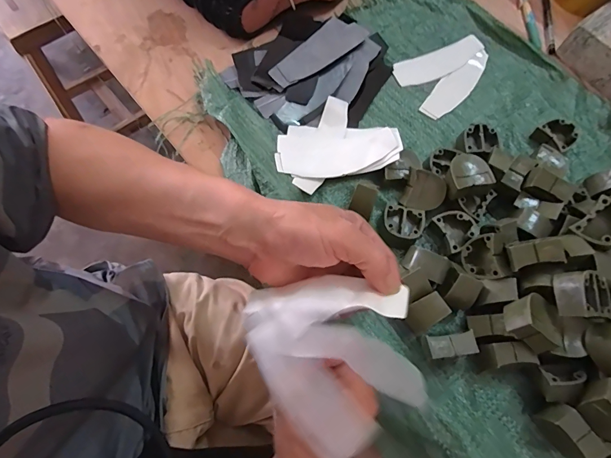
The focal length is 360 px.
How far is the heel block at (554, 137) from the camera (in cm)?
45.0
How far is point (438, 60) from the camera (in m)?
0.501
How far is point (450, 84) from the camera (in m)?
0.486
